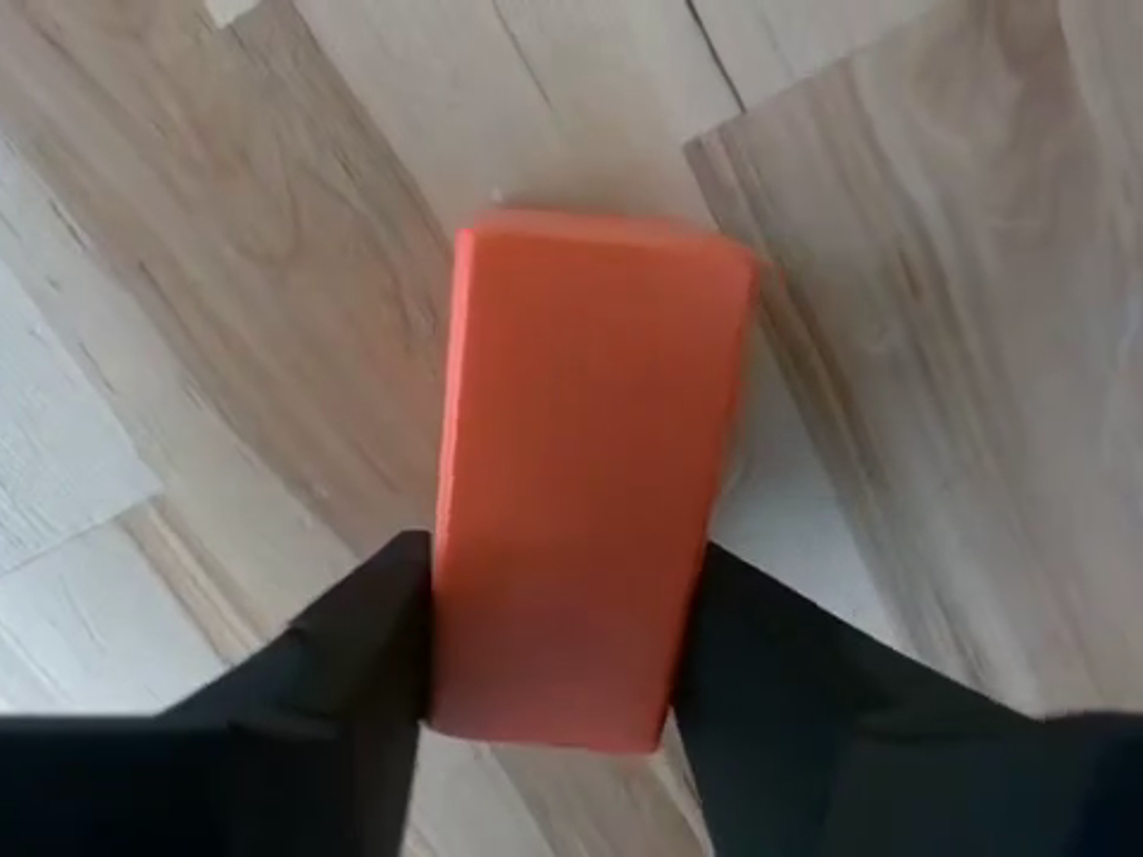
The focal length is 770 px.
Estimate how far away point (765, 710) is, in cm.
7.1
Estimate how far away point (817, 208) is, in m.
0.101
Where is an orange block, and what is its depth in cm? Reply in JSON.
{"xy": [603, 301], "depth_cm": 7.6}
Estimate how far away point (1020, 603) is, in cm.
12.0
